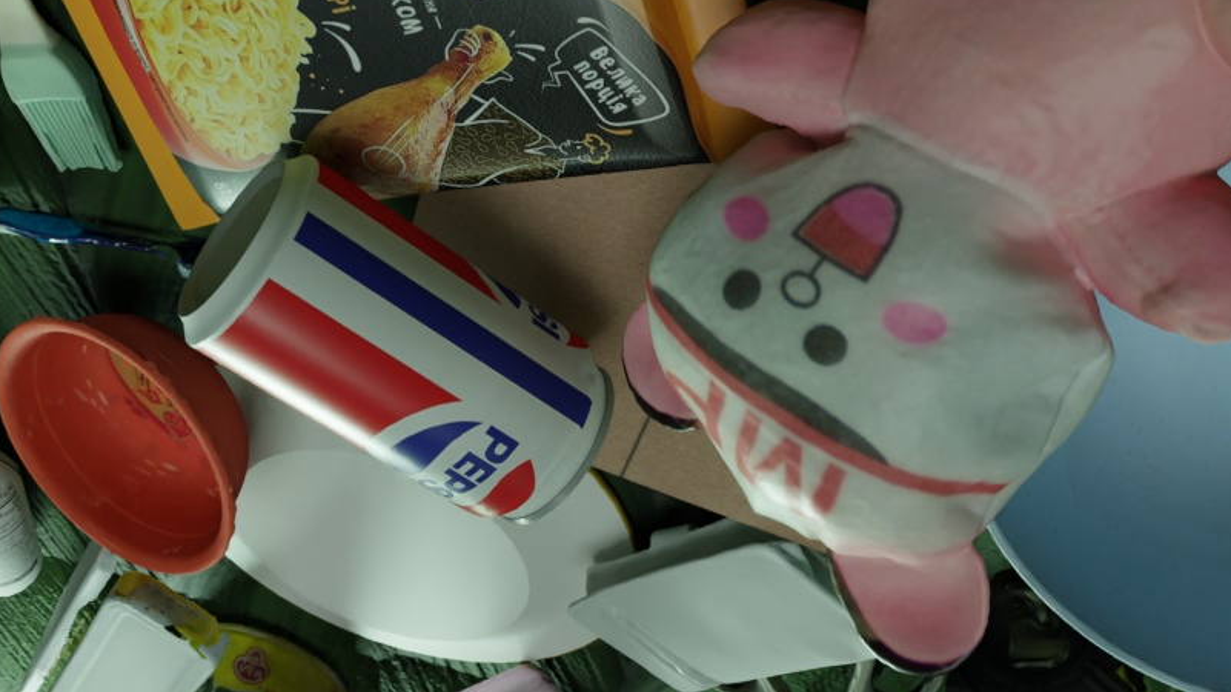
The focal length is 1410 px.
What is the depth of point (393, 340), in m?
0.423
